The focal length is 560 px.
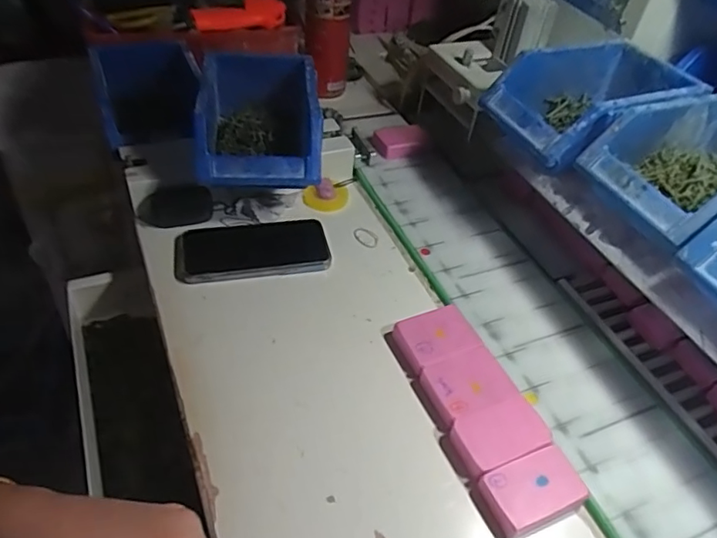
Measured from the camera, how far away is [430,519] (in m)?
0.403

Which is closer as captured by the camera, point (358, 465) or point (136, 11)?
point (358, 465)

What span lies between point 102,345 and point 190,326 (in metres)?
0.167

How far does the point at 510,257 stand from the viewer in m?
0.604

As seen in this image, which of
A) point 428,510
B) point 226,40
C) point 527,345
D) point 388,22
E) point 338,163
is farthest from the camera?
point 388,22

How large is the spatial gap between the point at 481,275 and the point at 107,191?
57.0cm

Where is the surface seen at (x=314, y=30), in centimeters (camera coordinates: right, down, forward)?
(-6.3, -34.3, 80.4)

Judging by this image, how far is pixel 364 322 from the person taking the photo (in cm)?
52.8

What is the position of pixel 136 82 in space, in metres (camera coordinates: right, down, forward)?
(-0.295, -0.248, 0.742)

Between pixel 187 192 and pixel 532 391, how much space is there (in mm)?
394

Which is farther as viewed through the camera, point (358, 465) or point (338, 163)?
point (338, 163)

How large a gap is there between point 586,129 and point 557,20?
9.45 inches

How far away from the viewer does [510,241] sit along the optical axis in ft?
2.060

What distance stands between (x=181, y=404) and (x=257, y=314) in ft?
0.352

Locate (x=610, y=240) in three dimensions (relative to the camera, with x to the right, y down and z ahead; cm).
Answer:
(21.8, -2.5, 48.4)

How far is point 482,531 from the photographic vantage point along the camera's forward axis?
404 millimetres

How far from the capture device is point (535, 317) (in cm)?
54.4

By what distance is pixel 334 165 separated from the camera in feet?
2.143

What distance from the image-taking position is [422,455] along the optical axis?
436mm

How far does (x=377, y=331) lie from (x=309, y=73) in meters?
0.300

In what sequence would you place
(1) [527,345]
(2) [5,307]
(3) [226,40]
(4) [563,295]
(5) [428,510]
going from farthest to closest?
(2) [5,307] → (3) [226,40] → (4) [563,295] → (1) [527,345] → (5) [428,510]

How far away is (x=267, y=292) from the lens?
0.542 m

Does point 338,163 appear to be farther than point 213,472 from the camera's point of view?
Yes
